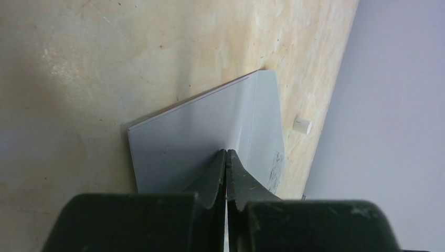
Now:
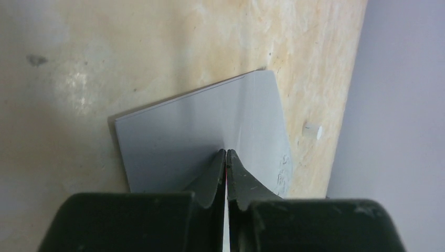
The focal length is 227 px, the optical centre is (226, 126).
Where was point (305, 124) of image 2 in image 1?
[296, 118]
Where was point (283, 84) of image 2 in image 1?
[284, 74]
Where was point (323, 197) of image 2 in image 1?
[300, 194]
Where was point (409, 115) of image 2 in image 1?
[384, 121]
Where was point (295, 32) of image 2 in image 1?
[300, 24]
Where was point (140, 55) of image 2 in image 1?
[170, 9]
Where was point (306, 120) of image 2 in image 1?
[298, 114]
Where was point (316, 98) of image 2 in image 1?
[307, 94]
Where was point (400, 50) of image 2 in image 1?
[381, 59]
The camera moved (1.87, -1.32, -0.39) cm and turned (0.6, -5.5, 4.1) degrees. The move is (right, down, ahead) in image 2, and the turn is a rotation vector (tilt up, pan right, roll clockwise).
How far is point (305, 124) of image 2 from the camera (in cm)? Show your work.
Match in image 1: (296, 118)
Lens distortion: small
With the camera's turn undone = (296, 118) rotated by (-0.6, 5.5, -4.1) degrees = (320, 114)
Parallax in x = 320 - 305 = 15 px
Pixels from centre = 320 - 226 = 94 px
Depth = (focal length * move right - pixels from centre * move ahead) / parallax = (227 * 1.87 - 94 * (-0.39)) / 15 = (424.49 - (-36.66)) / 15 = 461.15 / 15 = 30.7 cm
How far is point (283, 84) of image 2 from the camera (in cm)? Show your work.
Match in image 1: (284, 74)
Lens distortion: small
With the camera's turn undone = (284, 74) rotated by (-0.6, 5.5, -4.1) degrees = (304, 70)
Parallax in x = 304 - 283 = 21 px
Pixels from centre = 304 - 226 = 78 px
Depth = (focal length * move right - pixels from centre * move ahead) / parallax = (227 * 1.87 - 78 * (-0.39)) / 21 = (424.49 - (-30.42)) / 21 = 454.91 / 21 = 21.7 cm
